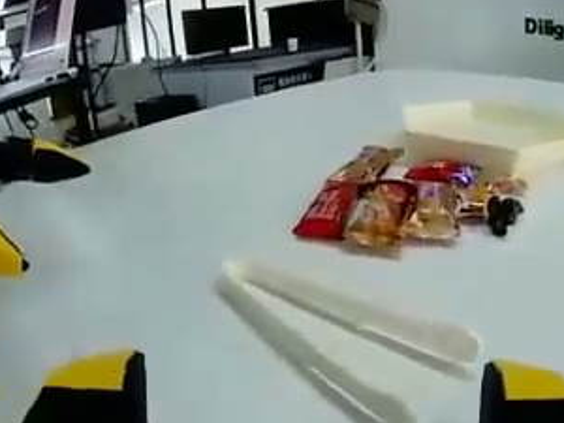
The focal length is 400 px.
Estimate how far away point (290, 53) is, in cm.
238.3
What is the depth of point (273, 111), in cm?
66.4
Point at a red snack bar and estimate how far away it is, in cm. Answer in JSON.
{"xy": [380, 211], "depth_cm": 25.3}
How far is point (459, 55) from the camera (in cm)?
245.9
